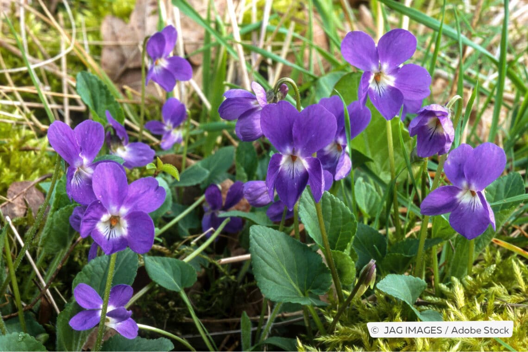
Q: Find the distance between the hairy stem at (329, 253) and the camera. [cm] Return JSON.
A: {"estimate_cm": 17.9}
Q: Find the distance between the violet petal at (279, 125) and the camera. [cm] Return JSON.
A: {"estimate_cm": 16.2}
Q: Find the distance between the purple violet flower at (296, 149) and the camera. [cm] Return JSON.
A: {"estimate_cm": 16.5}
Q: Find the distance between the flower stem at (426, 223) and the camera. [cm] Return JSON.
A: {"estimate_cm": 18.2}
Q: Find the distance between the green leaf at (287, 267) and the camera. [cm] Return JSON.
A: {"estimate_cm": 18.2}
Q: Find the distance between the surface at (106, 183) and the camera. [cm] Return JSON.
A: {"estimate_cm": 16.3}
